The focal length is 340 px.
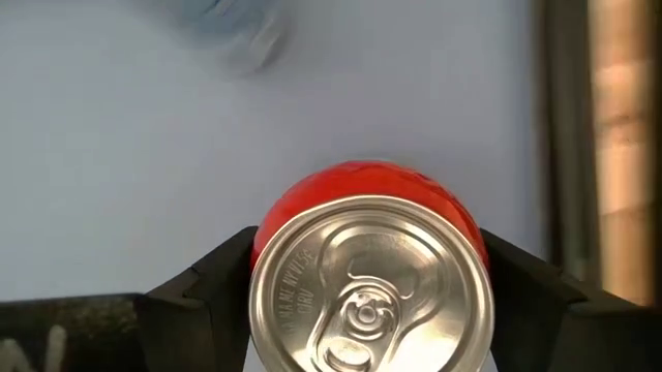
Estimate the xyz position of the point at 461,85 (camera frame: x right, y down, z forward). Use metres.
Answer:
(0.067, -0.055, 0.178)

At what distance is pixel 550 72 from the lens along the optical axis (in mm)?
168

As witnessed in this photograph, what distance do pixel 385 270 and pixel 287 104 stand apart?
0.13 m

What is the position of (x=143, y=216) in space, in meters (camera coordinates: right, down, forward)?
(-0.118, 0.018, 0.203)

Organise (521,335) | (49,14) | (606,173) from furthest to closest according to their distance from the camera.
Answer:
(49,14), (606,173), (521,335)

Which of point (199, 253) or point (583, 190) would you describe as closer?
point (583, 190)

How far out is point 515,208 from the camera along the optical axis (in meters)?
0.18

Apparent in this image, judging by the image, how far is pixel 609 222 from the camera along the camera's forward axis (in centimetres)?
16.3

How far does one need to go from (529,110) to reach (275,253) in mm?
159

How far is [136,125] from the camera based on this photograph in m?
0.20

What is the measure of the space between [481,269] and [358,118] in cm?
12.1

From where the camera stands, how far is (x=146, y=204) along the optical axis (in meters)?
0.20

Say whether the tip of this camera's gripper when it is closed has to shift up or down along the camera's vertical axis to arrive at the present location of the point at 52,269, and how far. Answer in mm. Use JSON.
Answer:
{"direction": "down", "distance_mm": 34}

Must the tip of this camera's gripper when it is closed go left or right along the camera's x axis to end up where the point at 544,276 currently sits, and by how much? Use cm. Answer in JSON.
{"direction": "right", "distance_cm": 3.5}

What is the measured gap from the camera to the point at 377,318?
87 millimetres

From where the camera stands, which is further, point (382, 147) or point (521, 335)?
point (382, 147)

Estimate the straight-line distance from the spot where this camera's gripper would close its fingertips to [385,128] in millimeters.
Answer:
92

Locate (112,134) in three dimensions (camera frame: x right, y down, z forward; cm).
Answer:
(-13.4, -3.2, 19.8)

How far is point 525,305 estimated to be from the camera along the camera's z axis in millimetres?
72

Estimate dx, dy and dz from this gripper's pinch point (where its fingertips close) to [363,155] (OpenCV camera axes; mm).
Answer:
(5, -36, 78)

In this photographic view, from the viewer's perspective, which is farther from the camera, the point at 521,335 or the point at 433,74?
the point at 433,74

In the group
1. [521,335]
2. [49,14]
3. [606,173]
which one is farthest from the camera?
[49,14]

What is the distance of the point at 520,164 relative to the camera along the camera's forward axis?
7.08 inches

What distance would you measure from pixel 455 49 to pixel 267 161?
11.9 centimetres

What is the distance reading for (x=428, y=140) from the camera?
0.600ft

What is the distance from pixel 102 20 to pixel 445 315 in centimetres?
23.2

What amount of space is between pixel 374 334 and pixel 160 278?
16.9 centimetres
